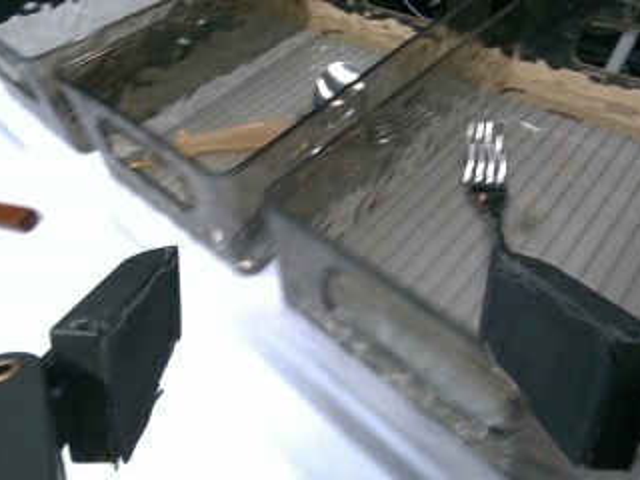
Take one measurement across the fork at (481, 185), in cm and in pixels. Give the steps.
Actual span ≈ 2.3 cm
Edges: (467, 186), (505, 184)
Span in the image = √((505 − 467)² + (186 − 184)²) = 38 px
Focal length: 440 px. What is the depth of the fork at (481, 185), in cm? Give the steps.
Distance = focal length × actual span ÷ span in the image = 440 × 2.3 ÷ 38 = 26.6 cm
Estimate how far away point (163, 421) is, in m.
0.20
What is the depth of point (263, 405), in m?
0.20
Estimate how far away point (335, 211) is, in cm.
22.8
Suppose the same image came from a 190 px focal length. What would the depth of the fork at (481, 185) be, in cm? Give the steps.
Distance = focal length × actual span ÷ span in the image = 190 × 2.3 ÷ 38 = 11.5 cm
